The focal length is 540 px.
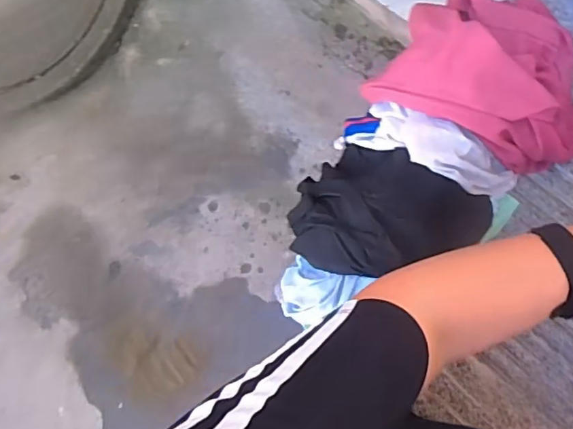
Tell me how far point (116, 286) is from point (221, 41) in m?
0.785

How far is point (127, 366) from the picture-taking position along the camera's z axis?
170.1cm

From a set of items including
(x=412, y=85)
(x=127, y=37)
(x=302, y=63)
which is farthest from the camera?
(x=127, y=37)

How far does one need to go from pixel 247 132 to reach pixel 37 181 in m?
0.693

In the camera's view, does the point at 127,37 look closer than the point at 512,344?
No

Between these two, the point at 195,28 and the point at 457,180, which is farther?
the point at 195,28

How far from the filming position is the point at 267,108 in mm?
1592

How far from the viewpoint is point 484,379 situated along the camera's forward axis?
53.7 cm

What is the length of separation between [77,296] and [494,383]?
1.518 m

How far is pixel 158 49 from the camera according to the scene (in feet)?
5.594

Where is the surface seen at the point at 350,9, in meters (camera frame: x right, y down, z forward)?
(0.185, -0.577, 1.499)

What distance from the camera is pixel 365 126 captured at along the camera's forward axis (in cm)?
54.9

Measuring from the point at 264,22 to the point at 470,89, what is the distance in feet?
4.015

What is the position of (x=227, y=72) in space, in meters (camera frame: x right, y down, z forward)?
(-0.163, -0.416, 1.624)

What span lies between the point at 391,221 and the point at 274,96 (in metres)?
1.150

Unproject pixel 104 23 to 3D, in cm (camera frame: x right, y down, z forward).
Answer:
(-53.5, -58.0, 174.5)

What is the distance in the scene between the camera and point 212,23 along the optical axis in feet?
5.363

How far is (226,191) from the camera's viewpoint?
1.593 meters

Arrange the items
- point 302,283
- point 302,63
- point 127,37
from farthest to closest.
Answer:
point 127,37
point 302,63
point 302,283

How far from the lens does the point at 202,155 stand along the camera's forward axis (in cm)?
162.3

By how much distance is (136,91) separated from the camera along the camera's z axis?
1710 millimetres

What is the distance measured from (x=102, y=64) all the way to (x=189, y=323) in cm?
83.4

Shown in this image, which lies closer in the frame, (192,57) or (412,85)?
(412,85)
